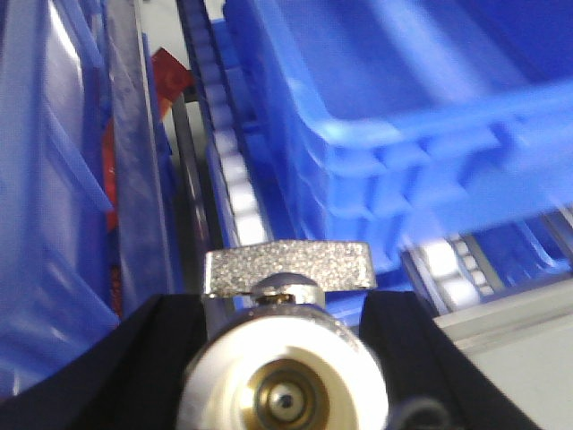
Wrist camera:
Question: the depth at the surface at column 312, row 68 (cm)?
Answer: 48.2 cm.

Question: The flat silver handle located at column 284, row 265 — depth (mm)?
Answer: 116 mm.

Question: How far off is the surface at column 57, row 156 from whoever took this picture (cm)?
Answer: 25.9 cm.

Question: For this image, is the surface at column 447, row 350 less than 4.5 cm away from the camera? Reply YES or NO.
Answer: NO.

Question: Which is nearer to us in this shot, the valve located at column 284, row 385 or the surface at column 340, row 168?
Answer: The valve located at column 284, row 385.

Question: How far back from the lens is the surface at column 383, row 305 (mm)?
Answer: 98 mm.

